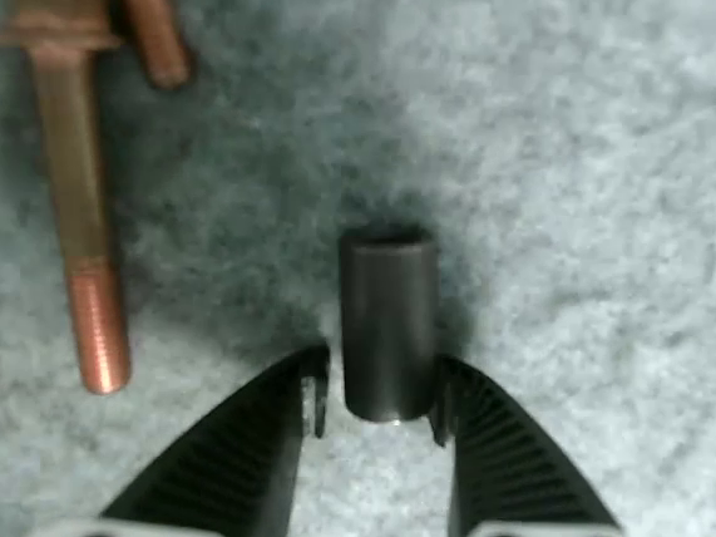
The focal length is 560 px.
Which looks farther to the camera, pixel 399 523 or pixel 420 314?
pixel 399 523

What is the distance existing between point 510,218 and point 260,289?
50mm

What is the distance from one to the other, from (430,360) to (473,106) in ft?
0.156

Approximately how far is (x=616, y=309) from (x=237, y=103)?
82 mm

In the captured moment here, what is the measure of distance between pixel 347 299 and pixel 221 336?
0.029 m

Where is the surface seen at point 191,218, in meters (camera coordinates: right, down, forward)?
(-0.031, -0.009, 0.108)

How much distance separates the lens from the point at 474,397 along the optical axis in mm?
105

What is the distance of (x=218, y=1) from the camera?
9.5 cm

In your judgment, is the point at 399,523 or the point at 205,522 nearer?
the point at 205,522

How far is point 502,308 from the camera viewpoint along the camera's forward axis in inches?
4.39

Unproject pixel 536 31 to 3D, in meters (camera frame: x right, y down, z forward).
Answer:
(0.030, -0.040, 0.095)

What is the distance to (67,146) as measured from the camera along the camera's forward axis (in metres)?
0.096

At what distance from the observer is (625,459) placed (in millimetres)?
122

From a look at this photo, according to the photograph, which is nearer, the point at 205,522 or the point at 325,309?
the point at 205,522

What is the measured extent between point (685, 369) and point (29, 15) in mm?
134

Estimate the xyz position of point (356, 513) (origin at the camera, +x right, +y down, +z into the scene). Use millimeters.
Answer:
(0, 55, 129)

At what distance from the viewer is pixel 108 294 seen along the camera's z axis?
0.108m

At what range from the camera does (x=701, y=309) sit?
0.364 feet

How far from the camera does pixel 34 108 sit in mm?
101

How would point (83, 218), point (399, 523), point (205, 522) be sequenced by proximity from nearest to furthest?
1. point (205, 522)
2. point (83, 218)
3. point (399, 523)

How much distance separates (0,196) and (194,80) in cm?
4.3

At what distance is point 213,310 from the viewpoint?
0.114 metres

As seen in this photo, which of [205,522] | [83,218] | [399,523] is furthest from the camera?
[399,523]
